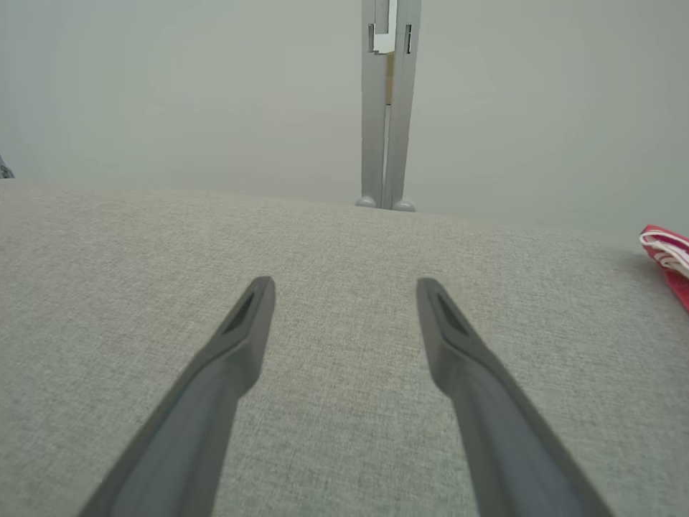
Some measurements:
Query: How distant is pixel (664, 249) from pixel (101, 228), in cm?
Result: 41.7 centimeters
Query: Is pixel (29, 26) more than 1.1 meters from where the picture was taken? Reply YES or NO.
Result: NO
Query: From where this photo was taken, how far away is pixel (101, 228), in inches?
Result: 11.5 inches
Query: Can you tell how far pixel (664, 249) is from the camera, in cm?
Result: 22.6 centimeters
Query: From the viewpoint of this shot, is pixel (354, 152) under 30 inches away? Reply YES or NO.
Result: YES
